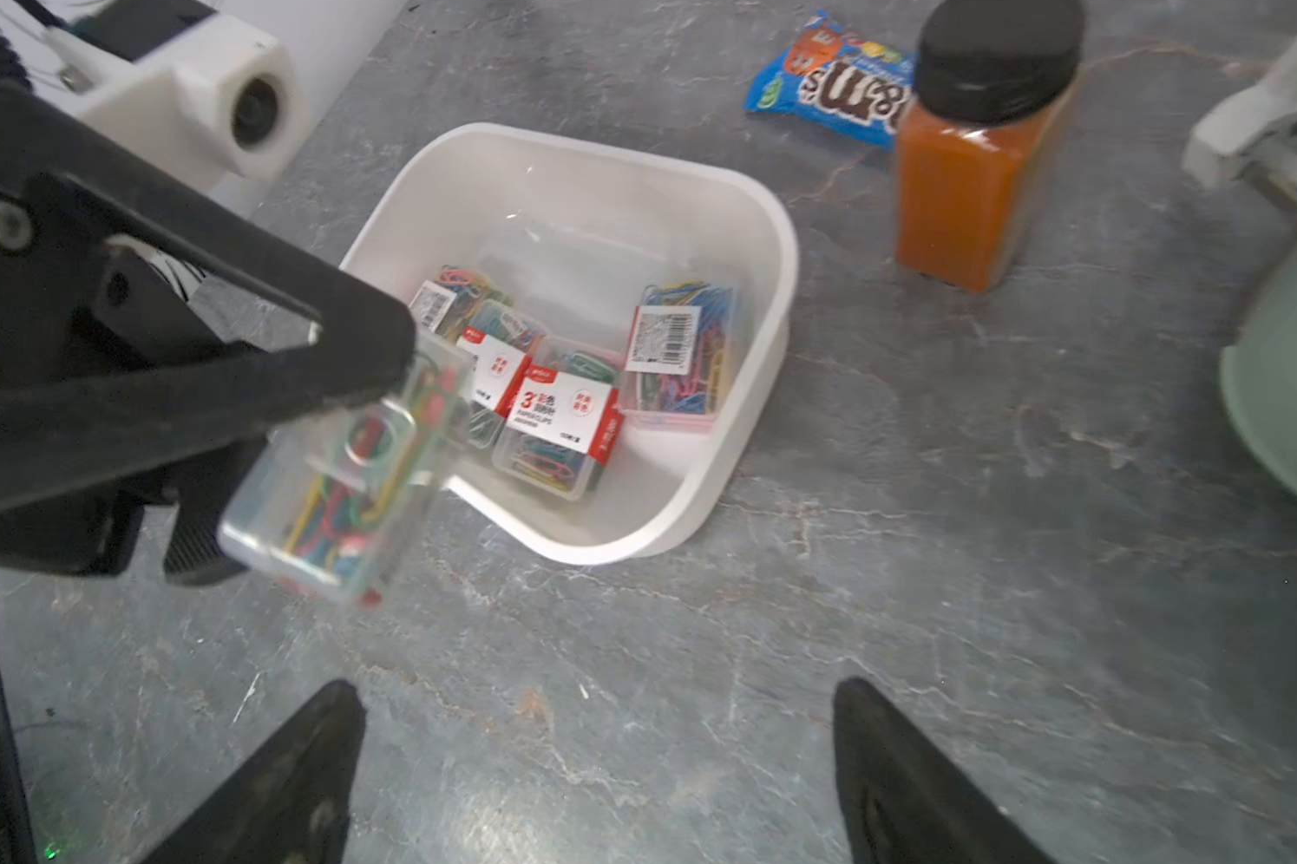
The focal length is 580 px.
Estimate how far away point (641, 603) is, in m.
0.257
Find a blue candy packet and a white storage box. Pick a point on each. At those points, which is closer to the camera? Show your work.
Blue candy packet: at (837, 81), depth ≈ 29.2 cm
White storage box: at (490, 175), depth ≈ 34.7 cm
Compare the depths: 29.2 < 34.7
Closer: blue candy packet
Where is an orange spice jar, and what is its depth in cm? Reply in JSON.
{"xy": [1005, 34], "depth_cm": 16.9}
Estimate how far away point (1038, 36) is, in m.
0.164
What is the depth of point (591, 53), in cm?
41.8
